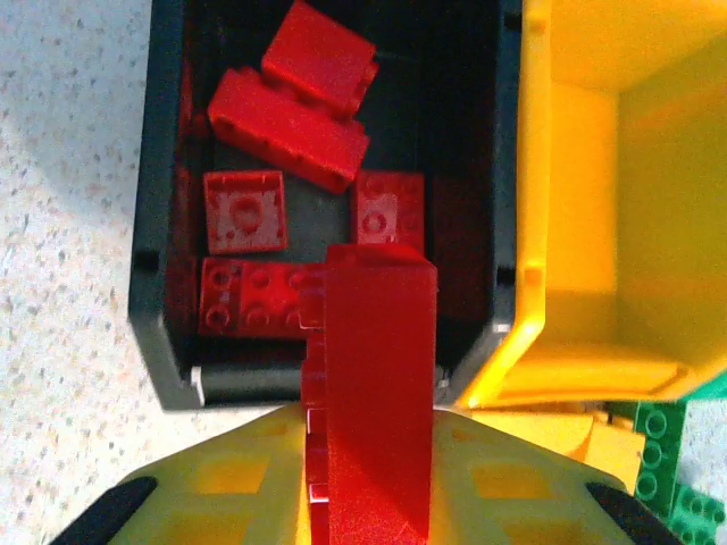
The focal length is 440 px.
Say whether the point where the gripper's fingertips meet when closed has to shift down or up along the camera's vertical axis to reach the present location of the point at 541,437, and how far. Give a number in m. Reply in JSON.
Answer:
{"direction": "down", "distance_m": 0.043}

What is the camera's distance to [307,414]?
80 mm

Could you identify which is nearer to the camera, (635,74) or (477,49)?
(477,49)

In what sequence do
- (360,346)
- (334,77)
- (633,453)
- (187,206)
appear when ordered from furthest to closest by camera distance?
(633,453) → (334,77) → (187,206) → (360,346)

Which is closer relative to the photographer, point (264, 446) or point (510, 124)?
point (264, 446)

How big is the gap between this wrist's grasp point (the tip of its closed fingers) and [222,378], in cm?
8.7

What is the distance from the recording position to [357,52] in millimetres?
184

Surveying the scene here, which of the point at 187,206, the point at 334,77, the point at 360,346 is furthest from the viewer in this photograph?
the point at 334,77

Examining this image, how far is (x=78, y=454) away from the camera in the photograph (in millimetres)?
188

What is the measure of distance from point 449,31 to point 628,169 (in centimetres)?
13.0

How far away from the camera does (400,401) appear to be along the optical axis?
7.3cm

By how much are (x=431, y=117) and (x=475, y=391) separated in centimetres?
12.5

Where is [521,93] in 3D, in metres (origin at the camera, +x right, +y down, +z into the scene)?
(0.055, -0.062, 0.154)

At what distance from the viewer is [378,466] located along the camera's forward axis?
74 millimetres

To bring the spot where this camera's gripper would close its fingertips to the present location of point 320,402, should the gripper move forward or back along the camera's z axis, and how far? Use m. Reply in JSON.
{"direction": "back", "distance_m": 0.017}

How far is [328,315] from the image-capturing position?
0.229 ft

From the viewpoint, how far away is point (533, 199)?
0.497ft

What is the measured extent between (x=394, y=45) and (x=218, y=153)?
0.099 meters

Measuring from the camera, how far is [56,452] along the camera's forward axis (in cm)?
18.7

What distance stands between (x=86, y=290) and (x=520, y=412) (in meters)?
0.201

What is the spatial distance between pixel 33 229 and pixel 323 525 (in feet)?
0.602

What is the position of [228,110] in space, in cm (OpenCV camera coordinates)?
(-5.3, -6.4, 17.4)

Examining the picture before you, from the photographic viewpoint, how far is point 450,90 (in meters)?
0.187

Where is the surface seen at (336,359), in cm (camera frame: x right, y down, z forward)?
(-0.4, 1.4, 7.1)

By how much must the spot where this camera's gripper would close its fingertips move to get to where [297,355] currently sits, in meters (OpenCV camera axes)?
(-0.027, -0.001, 0.080)

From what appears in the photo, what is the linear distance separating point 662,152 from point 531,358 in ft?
0.429

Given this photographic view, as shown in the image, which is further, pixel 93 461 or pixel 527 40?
pixel 93 461
